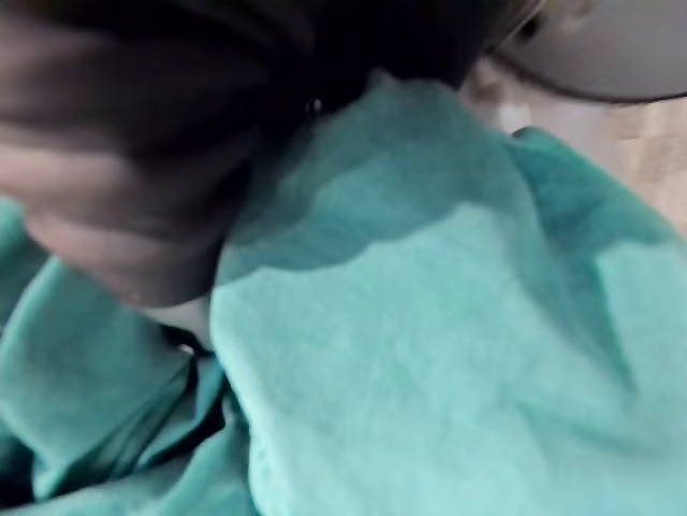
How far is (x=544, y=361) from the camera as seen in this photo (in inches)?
2.49

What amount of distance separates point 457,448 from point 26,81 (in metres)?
0.09

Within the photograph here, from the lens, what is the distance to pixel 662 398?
0.06m

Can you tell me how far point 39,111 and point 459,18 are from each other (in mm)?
72

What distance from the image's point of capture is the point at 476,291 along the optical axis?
66 mm

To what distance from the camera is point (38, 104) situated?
1.71 inches

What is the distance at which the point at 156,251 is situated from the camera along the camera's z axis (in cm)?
6.4

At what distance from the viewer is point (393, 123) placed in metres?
0.07

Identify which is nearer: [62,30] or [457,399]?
[62,30]

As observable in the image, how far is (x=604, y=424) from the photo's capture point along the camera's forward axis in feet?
0.20

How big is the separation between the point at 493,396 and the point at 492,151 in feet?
0.16

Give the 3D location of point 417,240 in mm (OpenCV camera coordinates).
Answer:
(17, -8, 69)

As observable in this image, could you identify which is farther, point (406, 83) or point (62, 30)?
point (406, 83)

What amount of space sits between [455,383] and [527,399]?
13 millimetres

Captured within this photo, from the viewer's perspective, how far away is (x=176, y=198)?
59 mm

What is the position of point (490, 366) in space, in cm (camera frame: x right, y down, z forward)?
(3.0, 1.7, 6.5)

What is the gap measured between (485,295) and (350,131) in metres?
0.04

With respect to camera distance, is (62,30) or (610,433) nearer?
(62,30)

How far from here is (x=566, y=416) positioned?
0.203 ft

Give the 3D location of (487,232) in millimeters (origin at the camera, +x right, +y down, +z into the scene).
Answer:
(30, -9, 66)

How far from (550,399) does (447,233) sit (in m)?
0.04
